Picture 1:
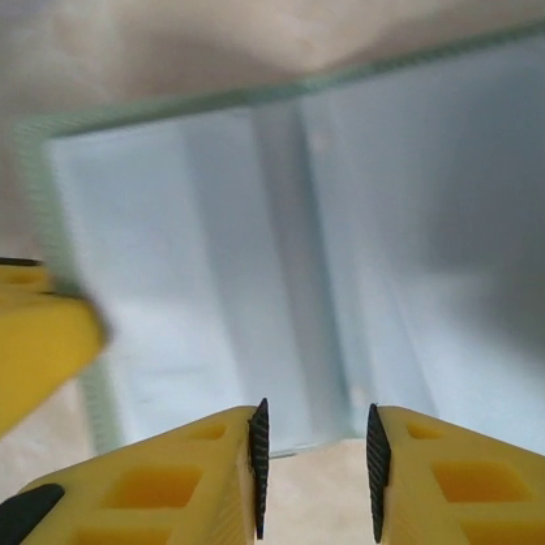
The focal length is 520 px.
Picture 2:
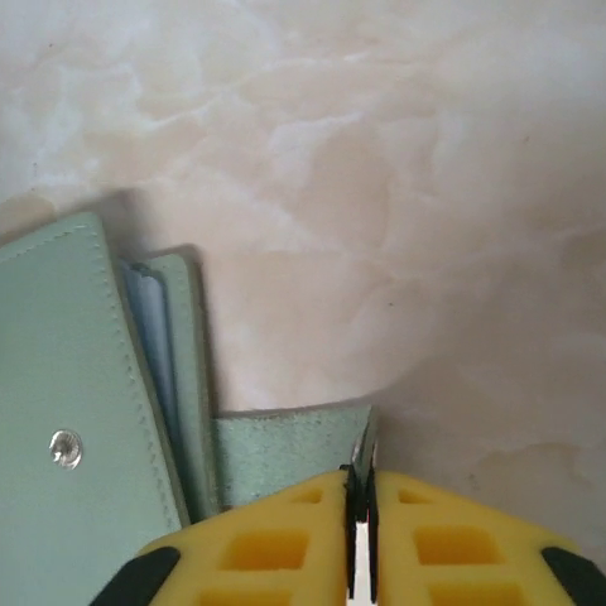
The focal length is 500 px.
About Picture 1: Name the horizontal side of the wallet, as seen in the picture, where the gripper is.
left

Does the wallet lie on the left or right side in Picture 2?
left

